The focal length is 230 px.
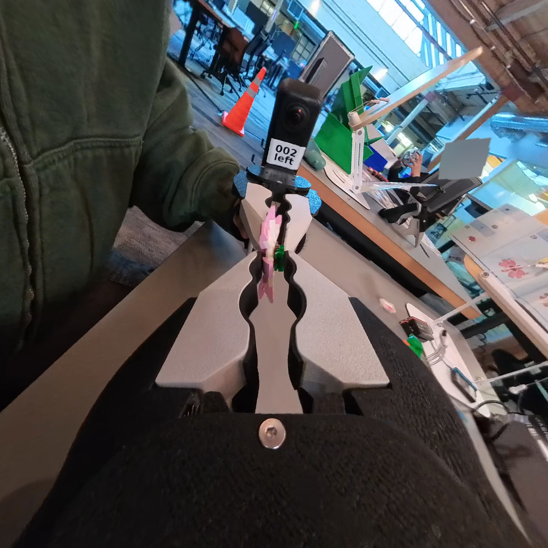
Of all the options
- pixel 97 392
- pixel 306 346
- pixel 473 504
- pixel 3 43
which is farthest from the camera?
pixel 97 392

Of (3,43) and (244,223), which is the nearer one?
(3,43)

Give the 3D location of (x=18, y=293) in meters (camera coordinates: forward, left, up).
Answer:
(0.163, 0.181, -0.014)

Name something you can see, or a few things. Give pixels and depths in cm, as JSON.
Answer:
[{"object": "pink assembly", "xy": [267, 246], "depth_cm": 13.7}]

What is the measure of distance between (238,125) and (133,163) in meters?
3.102

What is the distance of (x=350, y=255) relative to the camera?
57.5 cm

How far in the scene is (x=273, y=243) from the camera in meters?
0.139

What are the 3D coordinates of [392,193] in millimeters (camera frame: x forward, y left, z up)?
(1366, -701, 476)

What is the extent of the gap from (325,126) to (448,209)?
7.986 feet

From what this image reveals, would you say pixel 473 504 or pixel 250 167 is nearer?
pixel 473 504

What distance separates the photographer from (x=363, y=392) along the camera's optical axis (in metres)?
0.062

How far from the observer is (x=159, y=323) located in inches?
8.17

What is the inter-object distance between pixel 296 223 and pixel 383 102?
57.7 cm

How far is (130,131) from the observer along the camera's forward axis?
21.2cm

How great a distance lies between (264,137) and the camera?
3.485 meters

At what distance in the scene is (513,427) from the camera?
1.484 feet

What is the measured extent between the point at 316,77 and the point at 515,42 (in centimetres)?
546.7

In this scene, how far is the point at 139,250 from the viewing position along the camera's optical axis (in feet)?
3.541
